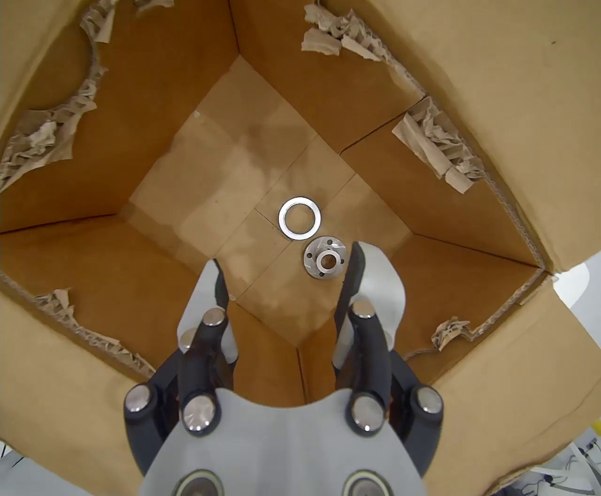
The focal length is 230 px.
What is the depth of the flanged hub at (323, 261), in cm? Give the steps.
Actual span ≈ 5.5 cm
Edges: (319, 279), (330, 236)
Span in the image = √((330 - 319)² + (279 - 236)²) = 44 px
Depth = focal length × actual span / span in the image = 230 × 5.5 / 44 = 28.8 cm
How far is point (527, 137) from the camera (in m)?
0.11
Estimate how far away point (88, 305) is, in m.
0.15
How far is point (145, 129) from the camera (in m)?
0.19
